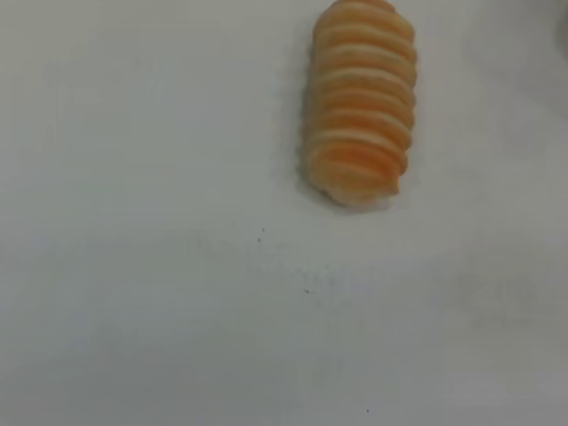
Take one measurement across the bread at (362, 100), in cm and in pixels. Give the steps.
Physical size: about 6.2 cm
Opposite edges: (307, 94), (413, 106)
Size in the image = sqrt((413 - 307)^2 + (106 - 94)^2) = 107 px
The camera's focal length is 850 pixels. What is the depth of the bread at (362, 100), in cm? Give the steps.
Distance from the camera = focal length * physical size / size in the image = 850 * 6.2 / 107 = 49.3 cm
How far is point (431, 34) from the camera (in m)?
0.58
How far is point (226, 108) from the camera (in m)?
0.55
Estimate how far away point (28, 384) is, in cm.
46.0
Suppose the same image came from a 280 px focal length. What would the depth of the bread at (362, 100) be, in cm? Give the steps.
Distance from the camera = focal length * physical size / size in the image = 280 * 6.2 / 107 = 16.2 cm
